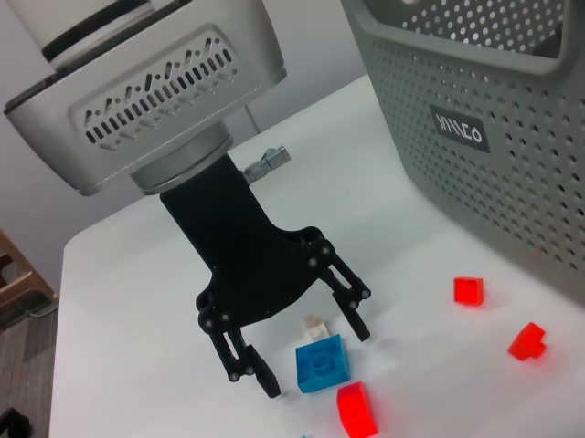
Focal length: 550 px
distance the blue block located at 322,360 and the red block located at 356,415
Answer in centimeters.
5.2 centimeters
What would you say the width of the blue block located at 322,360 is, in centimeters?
3.3 centimeters
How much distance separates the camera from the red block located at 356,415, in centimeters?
30.6 centimeters
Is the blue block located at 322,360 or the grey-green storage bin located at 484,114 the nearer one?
the grey-green storage bin
